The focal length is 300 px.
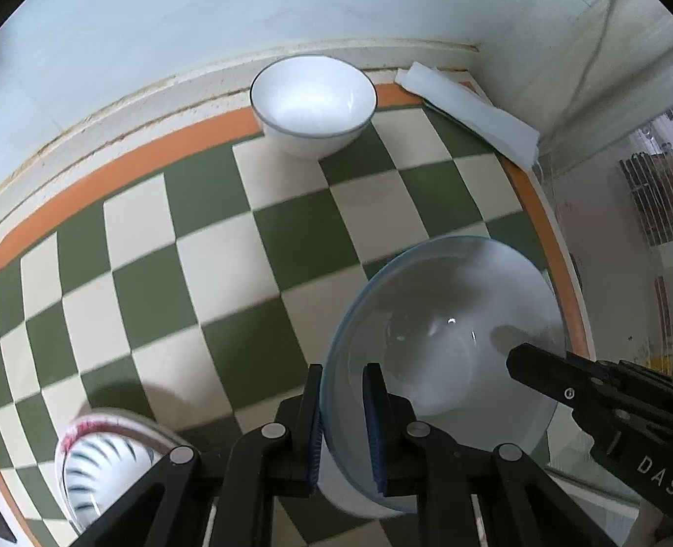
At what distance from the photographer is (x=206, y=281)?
247mm

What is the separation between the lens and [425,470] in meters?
0.06

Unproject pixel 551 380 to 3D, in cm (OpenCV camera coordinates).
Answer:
(9.0, 4.3, 9.7)

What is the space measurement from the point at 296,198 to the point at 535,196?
1.009 ft

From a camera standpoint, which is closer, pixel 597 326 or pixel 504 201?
pixel 504 201

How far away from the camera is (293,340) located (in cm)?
24.9

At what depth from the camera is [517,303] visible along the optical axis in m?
0.13

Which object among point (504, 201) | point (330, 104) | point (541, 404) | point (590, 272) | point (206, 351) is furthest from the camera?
point (590, 272)

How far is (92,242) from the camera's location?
0.771 ft

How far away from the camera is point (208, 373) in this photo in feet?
0.76

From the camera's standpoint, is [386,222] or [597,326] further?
[597,326]

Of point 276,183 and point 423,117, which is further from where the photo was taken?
point 423,117

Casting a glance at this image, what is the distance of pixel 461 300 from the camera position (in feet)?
0.49

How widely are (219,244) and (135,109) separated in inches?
7.66

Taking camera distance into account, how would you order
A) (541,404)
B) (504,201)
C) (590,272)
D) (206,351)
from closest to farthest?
(541,404) → (206,351) → (504,201) → (590,272)

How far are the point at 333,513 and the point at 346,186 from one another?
31.8cm

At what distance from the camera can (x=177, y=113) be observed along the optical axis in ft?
0.90

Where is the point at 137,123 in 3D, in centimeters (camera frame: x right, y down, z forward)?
(-22.6, -17.5, 25.8)

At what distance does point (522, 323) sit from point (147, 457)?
0.29 meters

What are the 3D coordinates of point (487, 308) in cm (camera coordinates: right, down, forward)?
(7.9, 1.7, 14.2)

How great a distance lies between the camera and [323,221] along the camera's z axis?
0.27 meters

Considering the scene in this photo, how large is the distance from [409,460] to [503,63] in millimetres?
505

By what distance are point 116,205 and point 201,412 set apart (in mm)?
224
